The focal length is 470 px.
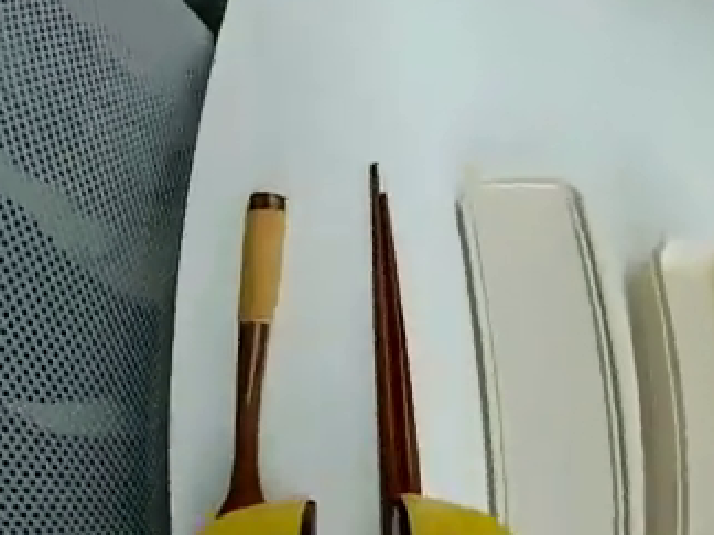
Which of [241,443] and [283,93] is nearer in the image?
[241,443]

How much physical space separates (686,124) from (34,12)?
332 mm

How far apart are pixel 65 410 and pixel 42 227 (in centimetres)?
6.9

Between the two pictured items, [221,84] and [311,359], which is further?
[221,84]

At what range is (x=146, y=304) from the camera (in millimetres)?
194

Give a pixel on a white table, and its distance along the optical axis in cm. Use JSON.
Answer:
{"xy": [585, 20], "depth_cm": 24.6}

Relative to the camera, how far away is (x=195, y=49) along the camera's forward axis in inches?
9.10

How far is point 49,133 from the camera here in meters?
0.147

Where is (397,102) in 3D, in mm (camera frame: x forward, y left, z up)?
(215, -20, 80)

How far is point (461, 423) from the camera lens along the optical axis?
15.9 centimetres

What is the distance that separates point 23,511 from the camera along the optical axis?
4.48 inches

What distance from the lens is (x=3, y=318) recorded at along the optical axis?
0.124 meters

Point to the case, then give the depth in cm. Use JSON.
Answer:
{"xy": [545, 373], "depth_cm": 16.5}

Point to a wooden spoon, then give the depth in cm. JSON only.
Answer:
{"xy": [252, 340], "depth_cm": 16.5}

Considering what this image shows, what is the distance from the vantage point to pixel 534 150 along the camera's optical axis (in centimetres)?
20.4

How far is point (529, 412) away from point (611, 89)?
7.29 inches

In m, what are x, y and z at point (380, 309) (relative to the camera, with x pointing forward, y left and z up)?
(0.175, -0.009, -0.016)

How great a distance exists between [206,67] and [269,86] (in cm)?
5.3

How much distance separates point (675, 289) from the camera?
16.8 cm
